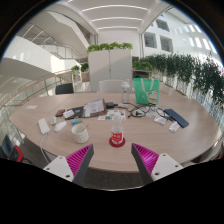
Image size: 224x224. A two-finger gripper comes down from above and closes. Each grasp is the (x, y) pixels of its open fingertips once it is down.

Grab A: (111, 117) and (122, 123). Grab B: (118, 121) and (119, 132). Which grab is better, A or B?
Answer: A

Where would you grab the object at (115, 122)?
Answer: [[111, 121], [123, 121]]

